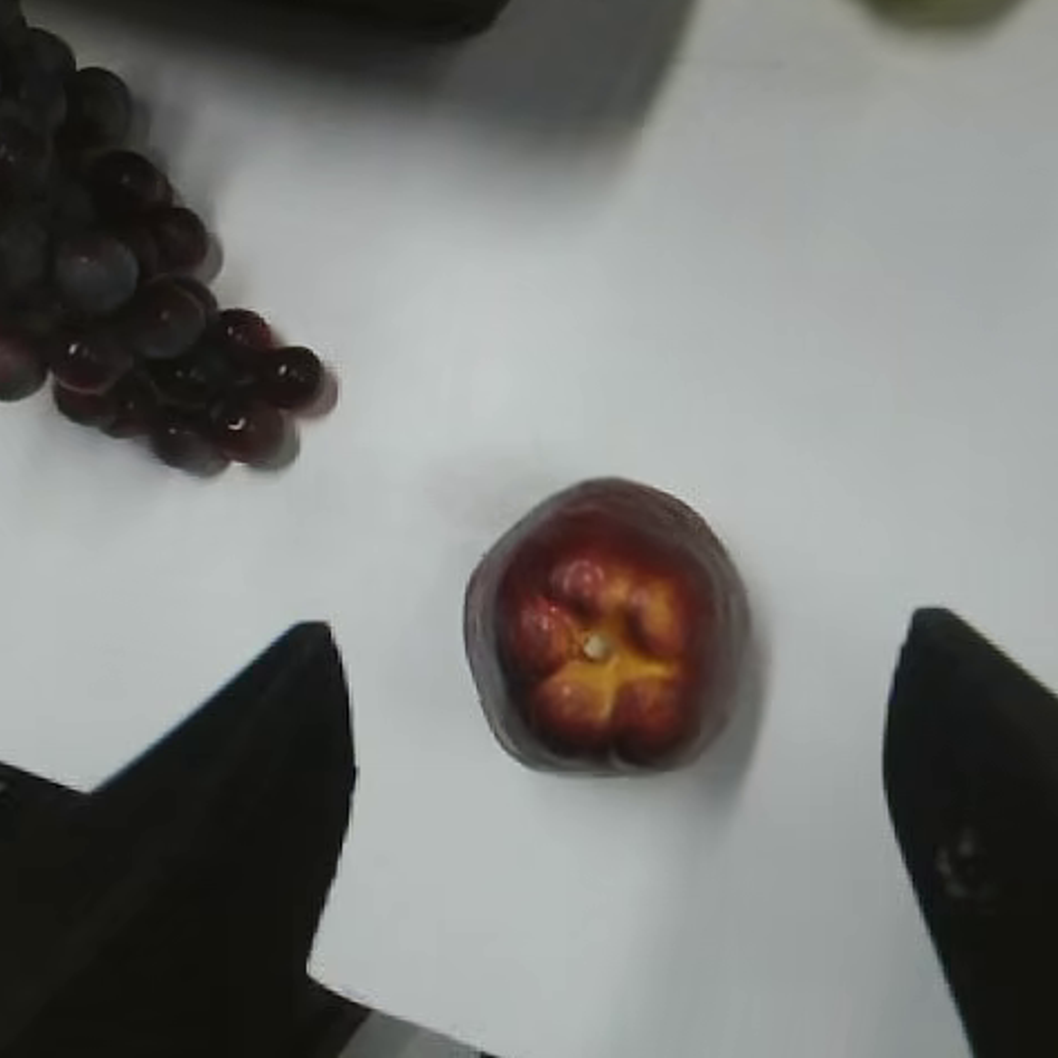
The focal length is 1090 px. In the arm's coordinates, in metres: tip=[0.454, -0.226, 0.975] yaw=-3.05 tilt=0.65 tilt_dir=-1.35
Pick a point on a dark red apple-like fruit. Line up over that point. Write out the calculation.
Dark red apple-like fruit: pixel (607, 625)
Where the gripper would land: (666, 716)
Gap right in the picture ≈ -0.011 m
Gap up in the picture ≈ 0.018 m
Picture right, in the arm's axes = (cos(yaw), sin(yaw)) = (cos(-3.05), sin(-3.05)) = (-0.996, -0.091)
Picture up, in the arm's axes = (-sin(yaw), cos(yaw)) = (0.091, -0.996)
Move = gap right × picture right + gap up × picture up = -0.011 × (-0.996, -0.091) + 0.018 × (0.091, -0.996) = (0.013, -0.017) m
Target = tip + move = (0.454, -0.226) + (0.013, -0.017) = (0.467, -0.243) m
Distance to move = √(0.013² + (-0.017)²) = 0.021 m
Lined up to begin with (within 0.02 m)? 0.021 ≥ 0.02, so no
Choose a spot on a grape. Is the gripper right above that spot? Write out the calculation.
Grape: pixel (81, 262)
Where the gripper would land: (666, 716)
Gap right in the picture ≈ -0.127 m
Gap up in the picture ≈ 0.101 m
Picture right, in the arm's axes = (cos(yaw), sin(yaw)) = (cos(-3.05), sin(-3.05)) = (-0.996, -0.091)
Picture up, in the arm's axes = (-sin(yaw), cos(yaw)) = (0.091, -0.996)
Move = gap right × picture right + gap up × picture up = -0.127 × (-0.996, -0.091) + 0.101 × (0.091, -0.996) = (0.136, -0.089) m
Target = tip + move = (0.454, -0.226) + (0.136, -0.089) = (0.590, -0.315) m
Distance to move = √(0.136² + (-0.089)²) = 0.163 m
Lined up (within 0.02 m)? 0.163 ≥ 0.02, so no
